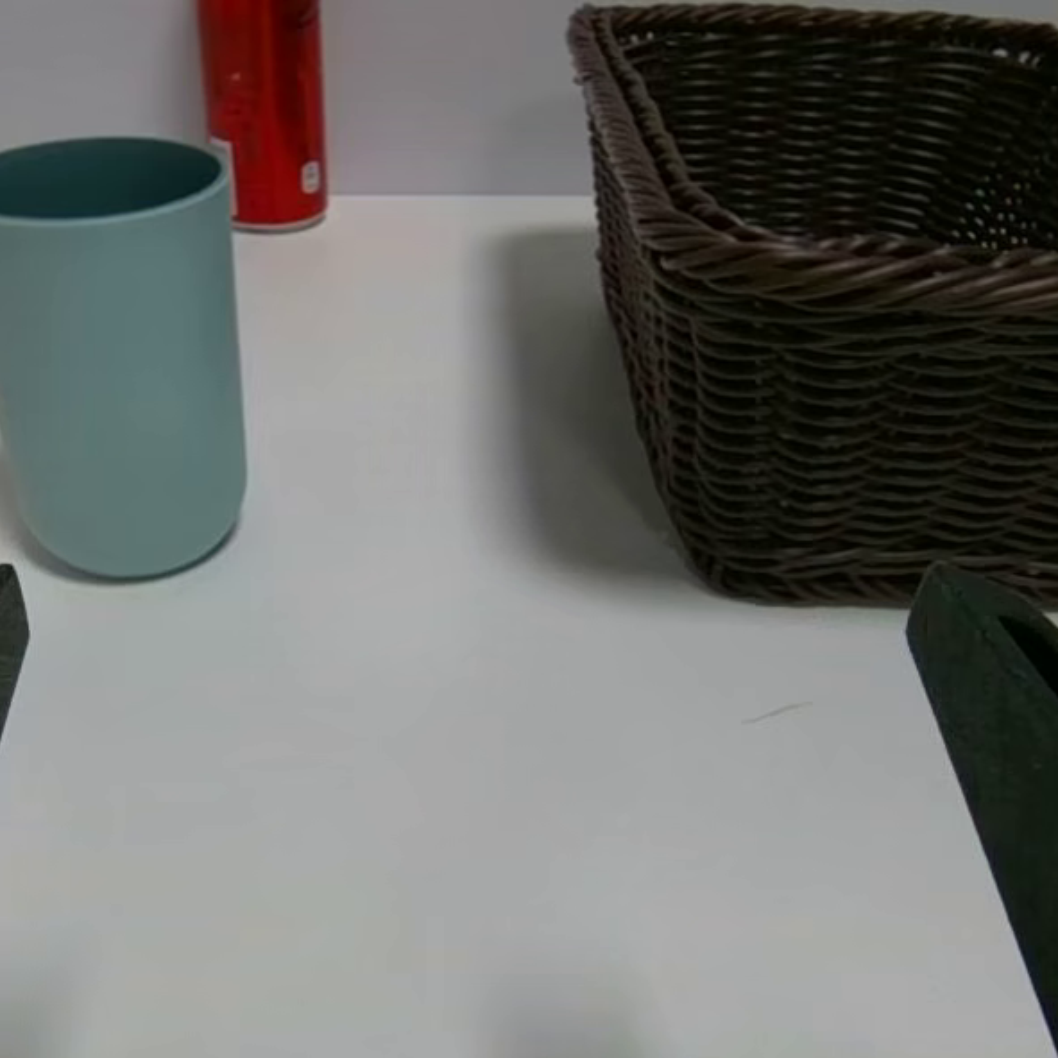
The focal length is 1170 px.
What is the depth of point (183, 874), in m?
0.25
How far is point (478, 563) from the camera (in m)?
0.35
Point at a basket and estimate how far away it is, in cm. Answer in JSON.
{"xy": [999, 339], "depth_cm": 25.3}
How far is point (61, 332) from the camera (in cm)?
28.2
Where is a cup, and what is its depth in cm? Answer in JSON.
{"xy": [104, 358], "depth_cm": 28.7}
